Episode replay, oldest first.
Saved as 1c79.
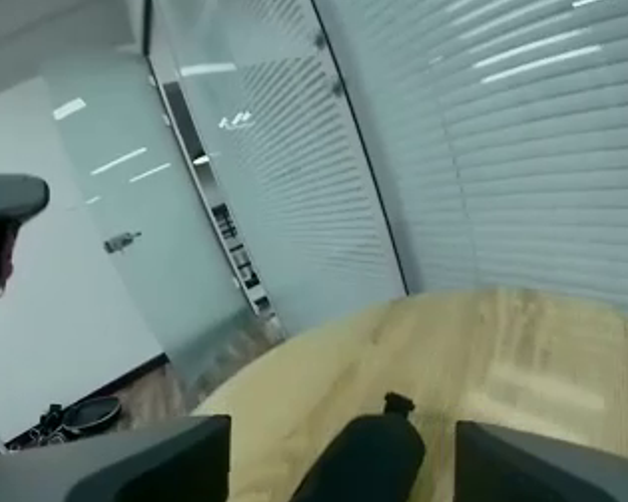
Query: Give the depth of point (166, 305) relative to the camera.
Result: roughly 2.208 m
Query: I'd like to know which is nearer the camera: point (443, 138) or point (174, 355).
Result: point (443, 138)
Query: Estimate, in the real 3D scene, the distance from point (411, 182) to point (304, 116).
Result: roughly 0.295 m
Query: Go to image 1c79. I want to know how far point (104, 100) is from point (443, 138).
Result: roughly 2.450 m
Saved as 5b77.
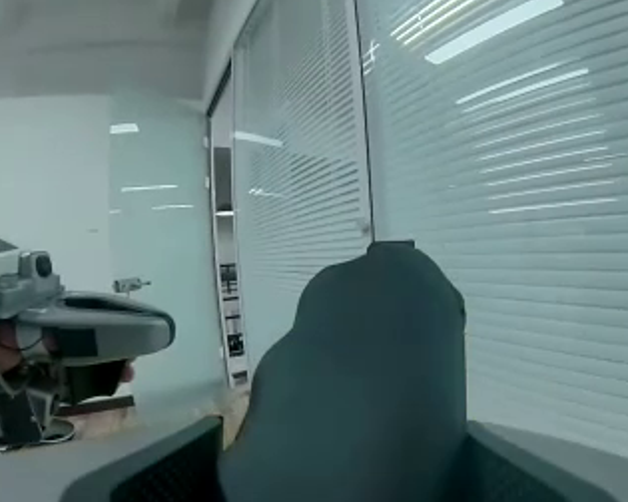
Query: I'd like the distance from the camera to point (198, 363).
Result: roughly 2.284 m
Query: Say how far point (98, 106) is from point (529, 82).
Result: roughly 2.797 m
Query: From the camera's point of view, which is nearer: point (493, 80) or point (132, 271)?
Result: point (493, 80)
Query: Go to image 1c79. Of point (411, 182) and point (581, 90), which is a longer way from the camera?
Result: point (411, 182)
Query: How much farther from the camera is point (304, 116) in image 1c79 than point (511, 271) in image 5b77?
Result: 0.260 m
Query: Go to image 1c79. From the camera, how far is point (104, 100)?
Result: roughly 1.871 m
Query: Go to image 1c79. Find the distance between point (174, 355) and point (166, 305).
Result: roughly 0.425 m
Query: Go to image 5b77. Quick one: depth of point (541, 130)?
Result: roughly 0.313 m
